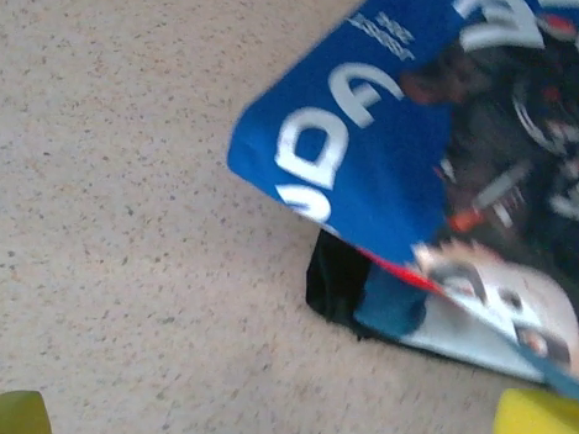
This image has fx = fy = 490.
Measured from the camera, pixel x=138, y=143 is 320 mm away.
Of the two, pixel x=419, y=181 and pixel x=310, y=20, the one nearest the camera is pixel x=419, y=181.
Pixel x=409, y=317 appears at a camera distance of 257 mm.
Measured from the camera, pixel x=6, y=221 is 297 mm away.
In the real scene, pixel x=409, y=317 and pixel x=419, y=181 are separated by 102 mm, point to point.
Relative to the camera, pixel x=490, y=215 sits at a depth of 173 mm.
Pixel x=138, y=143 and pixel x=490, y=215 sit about 231 mm from each other.
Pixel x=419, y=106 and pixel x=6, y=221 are 257 mm apart.
